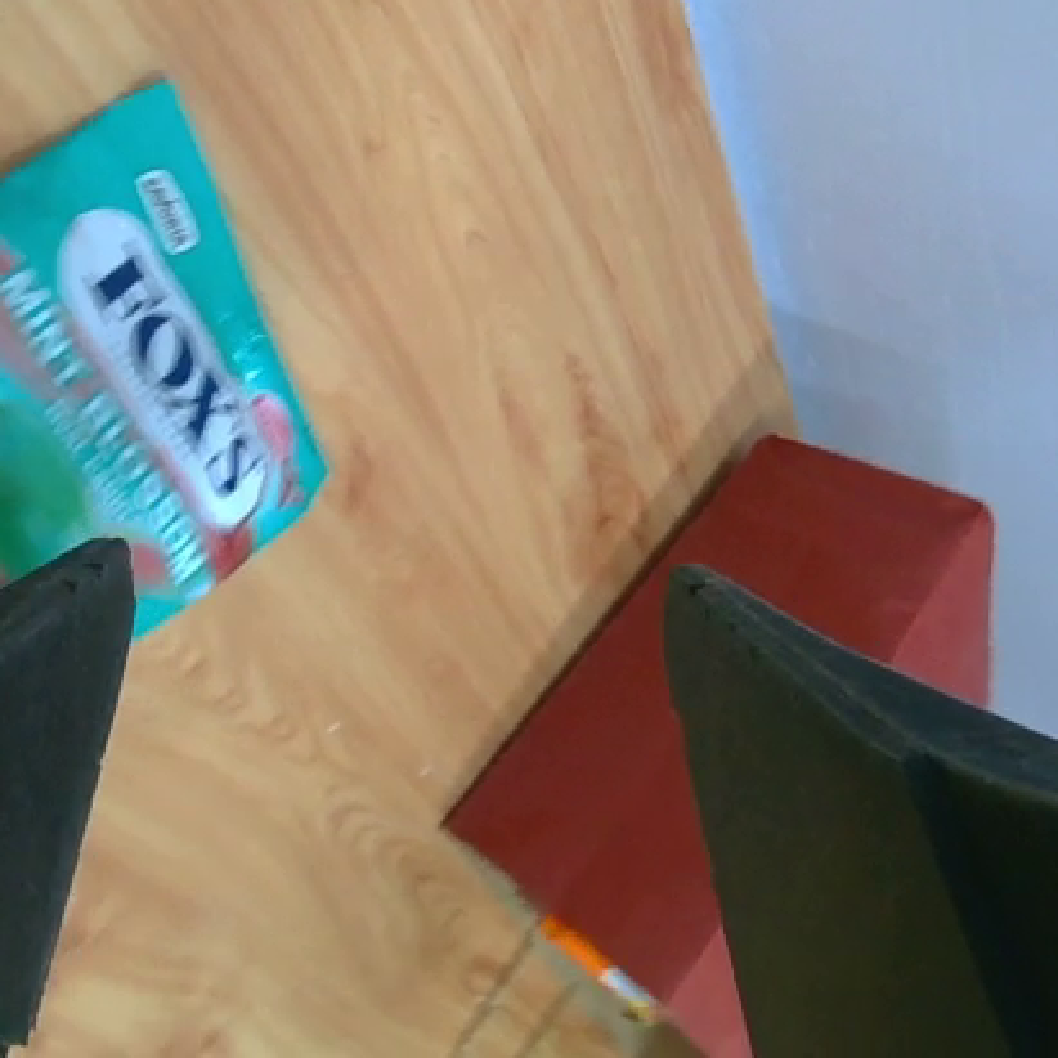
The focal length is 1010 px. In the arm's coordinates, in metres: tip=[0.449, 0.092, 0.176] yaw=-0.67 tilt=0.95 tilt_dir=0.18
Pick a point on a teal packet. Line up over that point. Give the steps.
Teal packet: pixel (57, 374)
Where the gripper would land: (36, 434)
Offset right in the picture ≈ 0.008 m
Offset up in the picture ≈ 0.013 m
Picture right, in the arm's axes = (cos(yaw), sin(yaw)) = (cos(-0.67), sin(-0.67)) = (0.784, -0.621)
Picture up, in the arm's axes = (-sin(yaw), cos(yaw)) = (0.621, 0.784)
Move = offset right × picture right + offset up × picture up = 0.008 × (0.784, -0.621) + 0.013 × (0.621, 0.784) = (0.014, 0.005) m
New position = tip + move = (0.449, 0.092) + (0.014, 0.005) = (0.463, 0.097) m
Length of the move = √(0.014² + 0.005²) = 0.015 m
Lined up before moving (within 0.02 m)? 0.015 < 0.02, so yes
